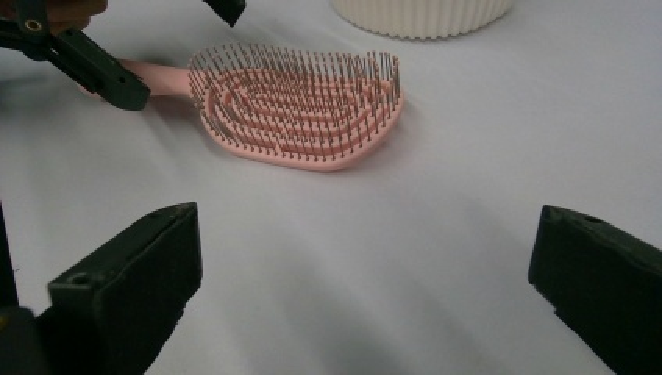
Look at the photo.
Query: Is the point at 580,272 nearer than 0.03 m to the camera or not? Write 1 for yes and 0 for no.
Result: 0
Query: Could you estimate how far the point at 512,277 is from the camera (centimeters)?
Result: Roughly 13.2 cm.
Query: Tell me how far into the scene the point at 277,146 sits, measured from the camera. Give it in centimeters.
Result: It's about 18.2 cm away.
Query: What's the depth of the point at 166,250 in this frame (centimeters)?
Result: The camera is 7.4 cm from the point at 166,250.
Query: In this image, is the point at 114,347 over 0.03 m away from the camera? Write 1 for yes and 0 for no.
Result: 1
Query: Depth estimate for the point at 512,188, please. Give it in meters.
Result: 0.155 m.
